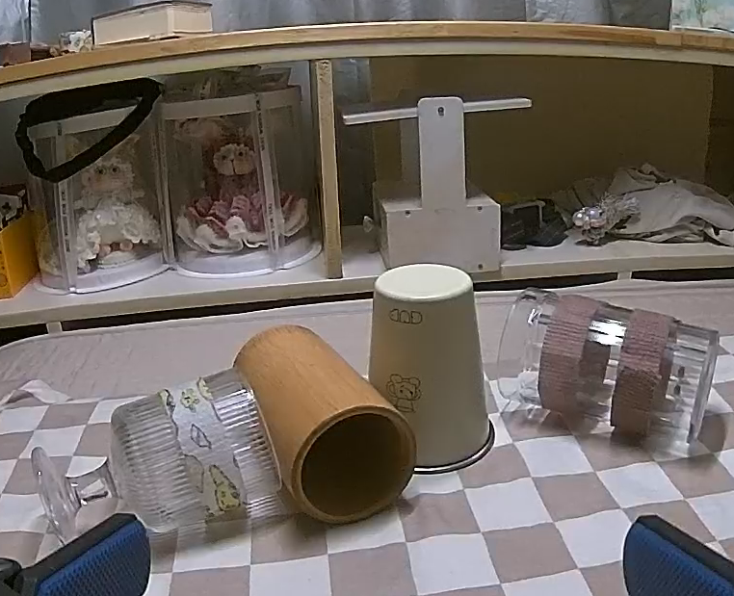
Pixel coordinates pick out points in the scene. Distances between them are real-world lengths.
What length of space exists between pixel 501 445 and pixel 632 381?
90 mm

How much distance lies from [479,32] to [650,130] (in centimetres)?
45.7

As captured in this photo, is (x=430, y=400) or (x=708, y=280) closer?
(x=430, y=400)

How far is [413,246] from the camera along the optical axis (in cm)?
80.7

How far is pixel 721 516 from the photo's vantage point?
348 mm

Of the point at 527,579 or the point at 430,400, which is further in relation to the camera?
the point at 430,400

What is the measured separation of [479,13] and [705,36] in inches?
14.33

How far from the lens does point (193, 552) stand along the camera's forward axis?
352 millimetres

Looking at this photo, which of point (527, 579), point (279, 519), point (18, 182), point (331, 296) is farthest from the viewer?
point (18, 182)

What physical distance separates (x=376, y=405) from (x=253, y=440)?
6.5 centimetres

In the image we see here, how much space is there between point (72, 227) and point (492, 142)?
599mm

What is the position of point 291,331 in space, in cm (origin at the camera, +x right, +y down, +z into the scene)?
(-4.7, 2.1, 44.5)

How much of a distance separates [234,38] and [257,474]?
1.700 feet

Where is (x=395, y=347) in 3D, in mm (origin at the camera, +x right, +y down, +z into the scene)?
(16, 27, 401)

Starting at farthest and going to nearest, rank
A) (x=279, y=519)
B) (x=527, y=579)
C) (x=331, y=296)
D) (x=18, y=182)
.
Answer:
(x=18, y=182) > (x=331, y=296) > (x=279, y=519) > (x=527, y=579)

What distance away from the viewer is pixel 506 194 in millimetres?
1060

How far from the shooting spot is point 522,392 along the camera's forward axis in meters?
0.49

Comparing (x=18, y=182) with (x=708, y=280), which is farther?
(x=18, y=182)

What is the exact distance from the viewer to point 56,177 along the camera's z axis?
792 millimetres

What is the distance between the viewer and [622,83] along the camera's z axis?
1.03 m

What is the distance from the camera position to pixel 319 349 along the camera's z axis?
0.42 meters

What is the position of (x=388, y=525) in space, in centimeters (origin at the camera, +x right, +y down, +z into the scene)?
(1.1, 12.0, 37.0)

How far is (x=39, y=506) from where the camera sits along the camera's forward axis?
38.4 centimetres
